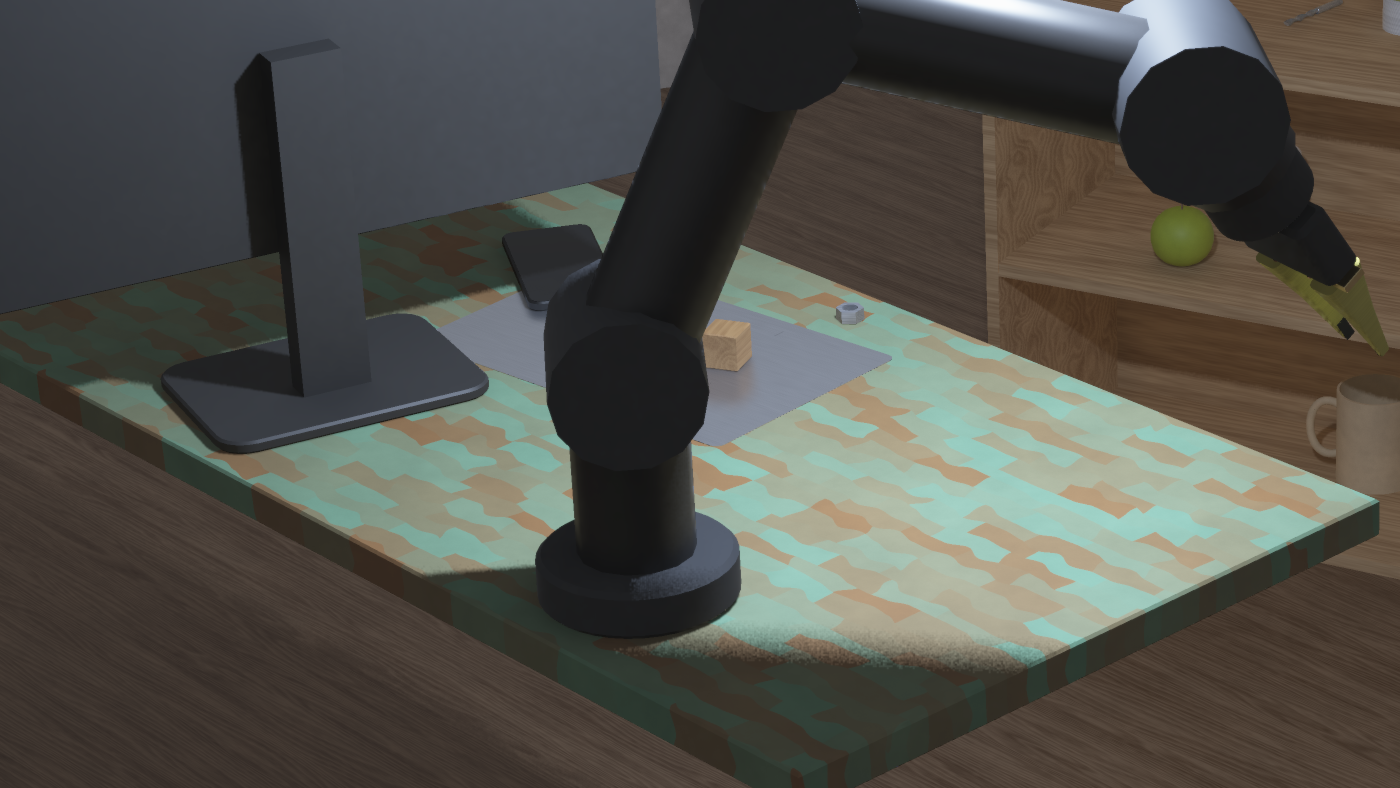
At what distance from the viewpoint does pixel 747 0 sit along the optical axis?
2669 mm

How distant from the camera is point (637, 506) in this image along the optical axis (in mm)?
2831

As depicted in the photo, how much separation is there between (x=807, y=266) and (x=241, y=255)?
257.5 cm

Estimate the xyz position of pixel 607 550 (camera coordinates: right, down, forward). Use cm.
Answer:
(-6.2, 10.5, 284.9)

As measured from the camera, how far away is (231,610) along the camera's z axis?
4859 mm

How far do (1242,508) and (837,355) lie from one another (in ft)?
1.33

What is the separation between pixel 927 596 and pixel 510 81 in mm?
587

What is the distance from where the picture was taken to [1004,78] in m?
2.67

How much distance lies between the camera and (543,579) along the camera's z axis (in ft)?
9.40

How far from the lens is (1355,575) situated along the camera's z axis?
4.79 m

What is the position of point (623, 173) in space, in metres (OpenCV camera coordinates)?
(-0.059, -0.171, 3.289)

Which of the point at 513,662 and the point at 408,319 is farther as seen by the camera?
the point at 513,662

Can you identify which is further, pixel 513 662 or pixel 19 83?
pixel 513 662

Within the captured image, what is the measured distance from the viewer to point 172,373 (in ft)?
10.69

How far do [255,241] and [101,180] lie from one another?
135 millimetres

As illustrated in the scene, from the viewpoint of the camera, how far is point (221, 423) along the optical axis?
3170 mm

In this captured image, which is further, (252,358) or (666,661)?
(252,358)
